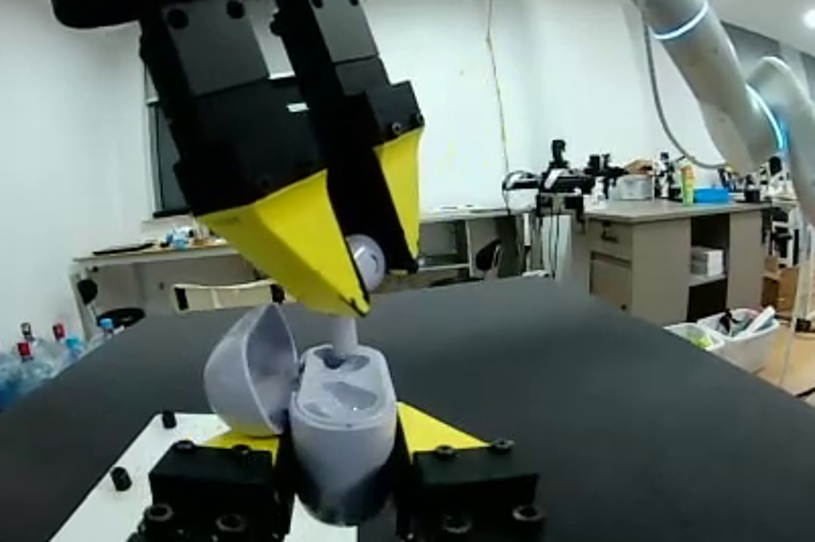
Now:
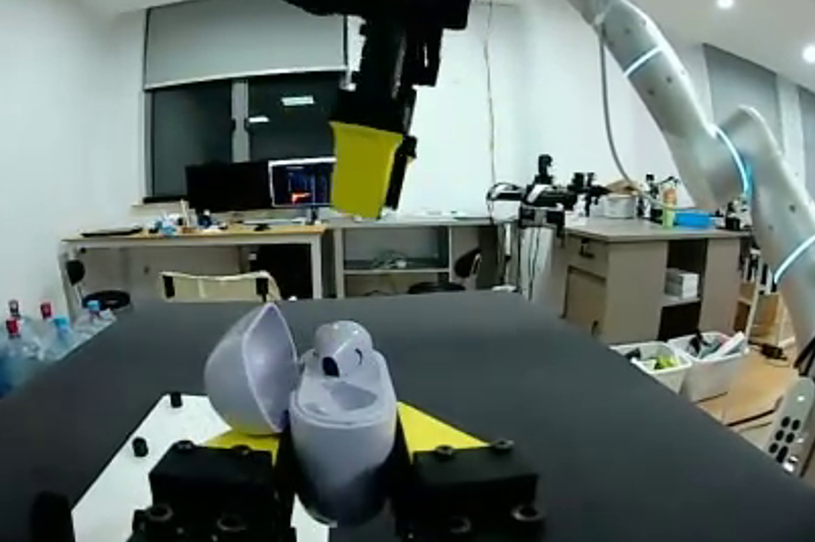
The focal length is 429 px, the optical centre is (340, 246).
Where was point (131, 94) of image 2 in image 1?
[134, 109]
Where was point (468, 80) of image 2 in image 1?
[472, 70]
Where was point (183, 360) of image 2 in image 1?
[183, 371]
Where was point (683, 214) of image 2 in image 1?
[701, 190]
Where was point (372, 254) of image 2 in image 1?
hidden
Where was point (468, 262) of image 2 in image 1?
[488, 255]
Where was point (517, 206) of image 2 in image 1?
[533, 194]
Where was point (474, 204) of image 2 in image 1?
[490, 195]
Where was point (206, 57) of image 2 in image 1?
hidden
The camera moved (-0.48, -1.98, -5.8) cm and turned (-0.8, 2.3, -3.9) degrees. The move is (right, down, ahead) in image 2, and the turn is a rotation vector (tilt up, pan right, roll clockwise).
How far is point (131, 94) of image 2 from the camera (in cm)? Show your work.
Same point in image 1: (134, 109)
Lens distortion: too large to triangulate
Depth by eye: about 289.2 cm
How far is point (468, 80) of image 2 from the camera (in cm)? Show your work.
Same point in image 1: (472, 70)
Lens distortion: too large to triangulate
Depth by eye: about 278.4 cm
